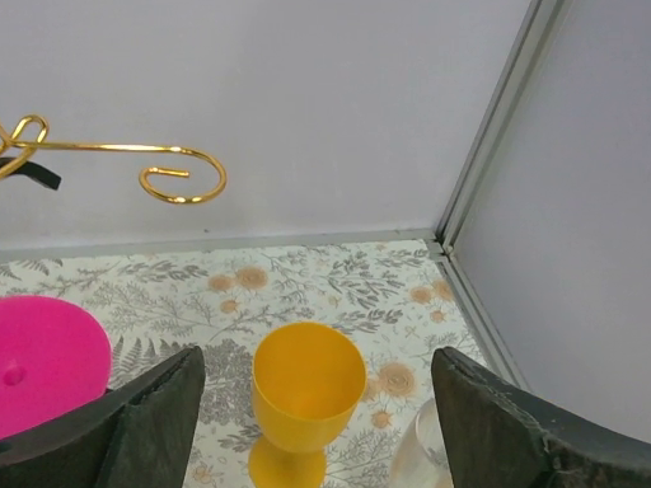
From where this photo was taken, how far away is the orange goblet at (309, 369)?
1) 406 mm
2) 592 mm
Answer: 1)
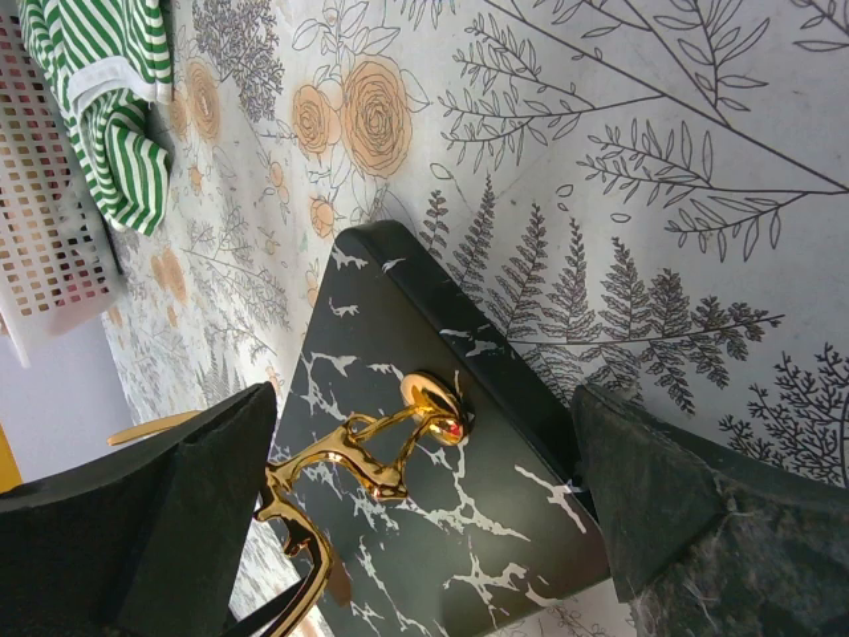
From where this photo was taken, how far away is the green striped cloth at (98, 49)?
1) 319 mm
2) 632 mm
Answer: 1)
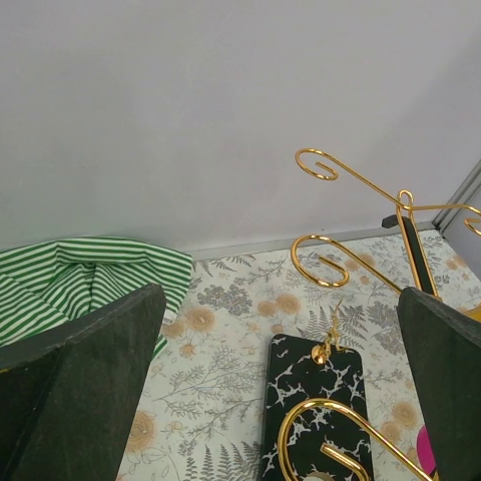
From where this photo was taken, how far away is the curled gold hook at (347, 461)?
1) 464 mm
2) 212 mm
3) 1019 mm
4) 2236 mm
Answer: 1)
